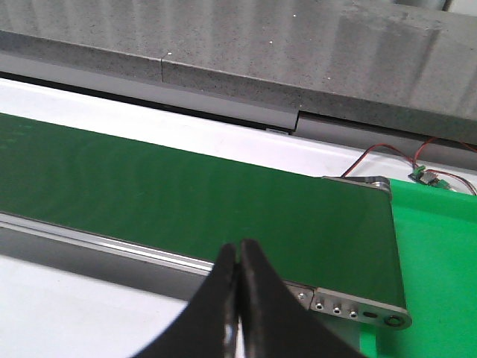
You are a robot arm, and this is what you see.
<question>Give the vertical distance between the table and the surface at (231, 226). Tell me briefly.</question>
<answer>It's 6.8 centimeters up.</answer>
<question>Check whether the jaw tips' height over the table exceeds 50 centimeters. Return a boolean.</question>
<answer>False.</answer>
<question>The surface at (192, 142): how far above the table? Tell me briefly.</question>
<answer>It's 0.0 centimeters up.</answer>
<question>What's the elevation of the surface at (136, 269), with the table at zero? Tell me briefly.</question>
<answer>Its height is 3.6 centimeters.</answer>
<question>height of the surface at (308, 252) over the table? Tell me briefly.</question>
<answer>Its height is 6.8 centimeters.</answer>
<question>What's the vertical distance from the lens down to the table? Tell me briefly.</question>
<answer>It's 34.0 centimeters up.</answer>
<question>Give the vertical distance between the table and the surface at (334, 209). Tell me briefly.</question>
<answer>It's 6.8 centimeters up.</answer>
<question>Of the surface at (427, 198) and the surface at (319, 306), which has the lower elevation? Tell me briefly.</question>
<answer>It's the surface at (427, 198).</answer>
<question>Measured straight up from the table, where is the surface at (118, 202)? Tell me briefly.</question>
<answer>Its height is 7.0 centimeters.</answer>
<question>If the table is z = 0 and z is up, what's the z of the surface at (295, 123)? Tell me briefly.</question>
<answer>It's 1.8 centimeters up.</answer>
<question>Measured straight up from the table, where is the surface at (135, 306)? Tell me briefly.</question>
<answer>It's 0.0 centimeters up.</answer>
